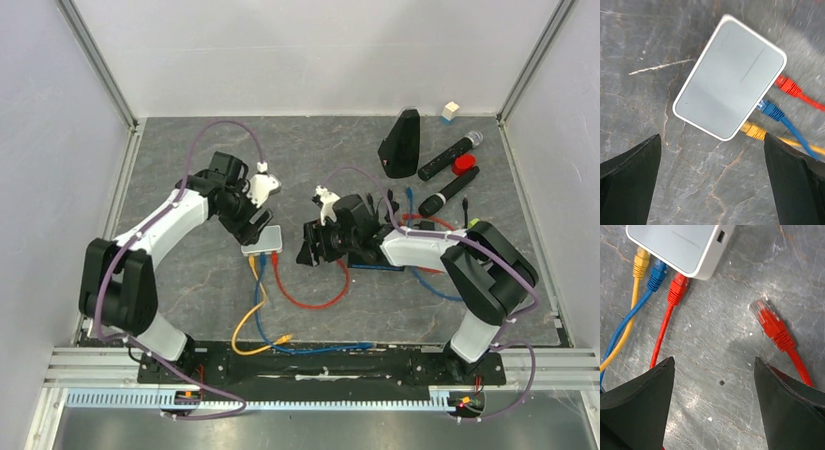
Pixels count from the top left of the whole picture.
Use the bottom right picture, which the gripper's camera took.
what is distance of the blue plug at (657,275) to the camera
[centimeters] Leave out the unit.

19.6

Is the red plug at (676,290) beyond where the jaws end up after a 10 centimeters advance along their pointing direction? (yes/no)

No.

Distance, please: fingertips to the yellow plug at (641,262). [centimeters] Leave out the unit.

13.4

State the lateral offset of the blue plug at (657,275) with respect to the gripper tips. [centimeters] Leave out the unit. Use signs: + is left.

5.6

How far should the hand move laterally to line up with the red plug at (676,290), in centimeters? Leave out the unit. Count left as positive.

3.5

